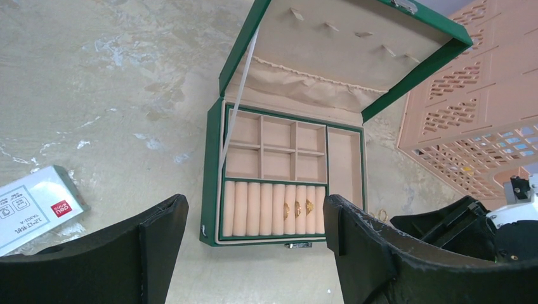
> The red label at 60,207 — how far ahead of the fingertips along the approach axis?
5.3 centimetres or so.
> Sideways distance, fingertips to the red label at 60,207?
Approximately 19.3 centimetres left.
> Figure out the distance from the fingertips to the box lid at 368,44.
Approximately 23.4 centimetres.
